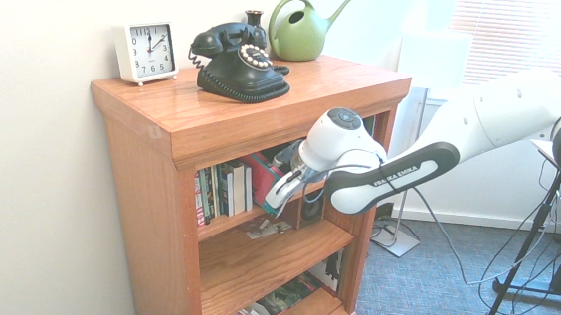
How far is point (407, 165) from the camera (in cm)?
69.0
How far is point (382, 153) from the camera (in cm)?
83.0
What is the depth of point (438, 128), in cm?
67.3
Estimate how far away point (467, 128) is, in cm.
64.9
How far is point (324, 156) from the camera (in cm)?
83.4
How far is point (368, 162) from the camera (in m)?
0.794
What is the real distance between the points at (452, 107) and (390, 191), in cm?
17.5
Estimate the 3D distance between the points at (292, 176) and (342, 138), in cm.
14.6
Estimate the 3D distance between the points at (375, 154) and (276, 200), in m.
0.239
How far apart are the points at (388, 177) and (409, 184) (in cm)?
3.8
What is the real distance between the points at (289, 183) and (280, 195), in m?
0.035
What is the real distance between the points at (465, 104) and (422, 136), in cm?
8.2
